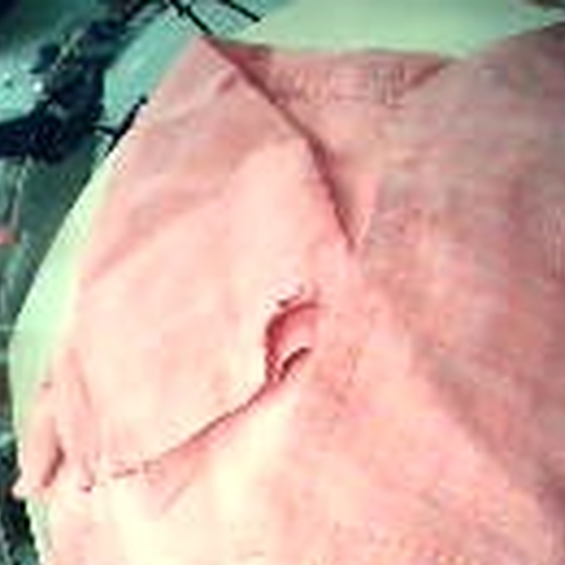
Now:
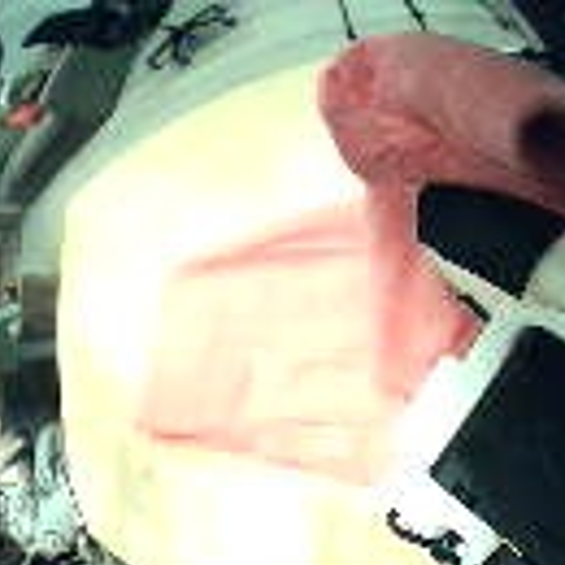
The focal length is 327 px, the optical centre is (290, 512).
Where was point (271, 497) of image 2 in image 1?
out of view
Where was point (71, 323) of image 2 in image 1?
[23, 473]
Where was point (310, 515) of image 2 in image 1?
out of view
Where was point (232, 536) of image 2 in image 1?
out of view
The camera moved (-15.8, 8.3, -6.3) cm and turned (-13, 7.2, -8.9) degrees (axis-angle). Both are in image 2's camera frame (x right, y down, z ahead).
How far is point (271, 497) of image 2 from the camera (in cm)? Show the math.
In image 1: out of view, so can't triangulate
Depth by eye ≈ 35.2 cm
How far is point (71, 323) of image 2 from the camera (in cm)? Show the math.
In image 1: (23, 473)
Lens distortion: too large to triangulate
Depth by eye ≈ 50.3 cm
